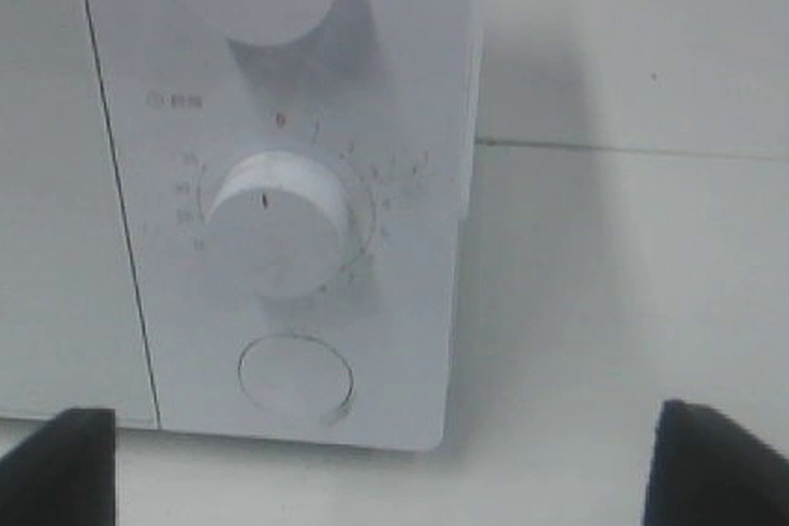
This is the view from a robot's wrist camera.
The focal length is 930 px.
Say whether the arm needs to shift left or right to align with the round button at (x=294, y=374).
I'd say left.
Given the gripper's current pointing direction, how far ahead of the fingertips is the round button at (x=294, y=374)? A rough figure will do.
Still 0.15 meters.
